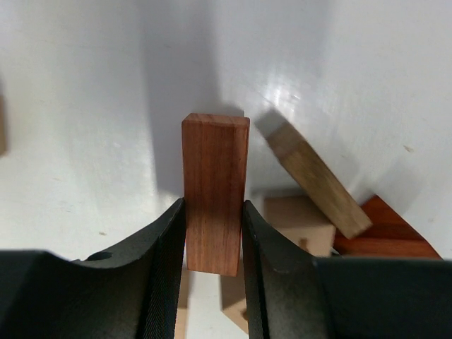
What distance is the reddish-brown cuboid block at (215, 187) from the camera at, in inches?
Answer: 5.2 in
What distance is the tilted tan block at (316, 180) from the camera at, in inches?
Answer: 4.8 in
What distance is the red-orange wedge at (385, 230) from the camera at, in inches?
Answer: 5.6 in
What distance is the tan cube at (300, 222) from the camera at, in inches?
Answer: 5.3 in
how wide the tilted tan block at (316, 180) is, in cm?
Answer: 1.4 cm
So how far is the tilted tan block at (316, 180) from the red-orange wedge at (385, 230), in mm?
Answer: 55 mm
